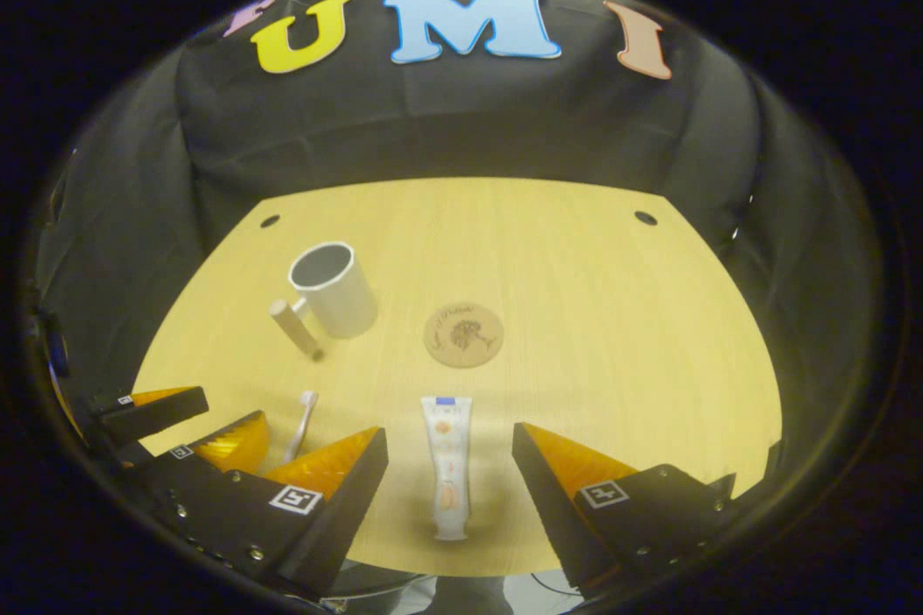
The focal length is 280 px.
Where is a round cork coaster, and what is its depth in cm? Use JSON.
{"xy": [465, 326], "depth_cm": 33.2}
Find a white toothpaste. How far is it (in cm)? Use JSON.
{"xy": [445, 410], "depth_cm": 25.8}
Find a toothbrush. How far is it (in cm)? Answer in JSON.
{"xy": [309, 398], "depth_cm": 27.3}
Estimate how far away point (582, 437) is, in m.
0.231
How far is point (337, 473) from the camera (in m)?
0.086
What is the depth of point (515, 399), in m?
0.268
